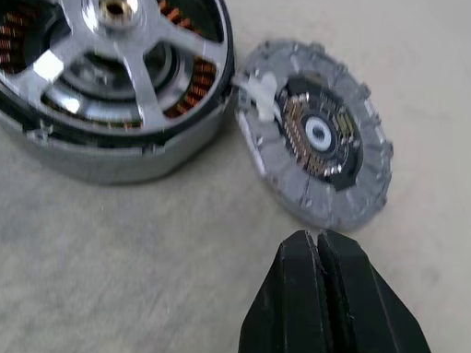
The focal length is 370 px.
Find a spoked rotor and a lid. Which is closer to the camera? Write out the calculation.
Spoked rotor: at (119, 38), depth ≈ 11.2 cm
Lid: at (317, 138), depth ≈ 15.6 cm
Depths: 11.2 < 15.6
Closer: spoked rotor
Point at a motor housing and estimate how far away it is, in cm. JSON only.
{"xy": [101, 161], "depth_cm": 11.4}
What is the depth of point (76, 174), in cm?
12.2
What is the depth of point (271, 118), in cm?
14.4
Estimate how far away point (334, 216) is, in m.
0.15
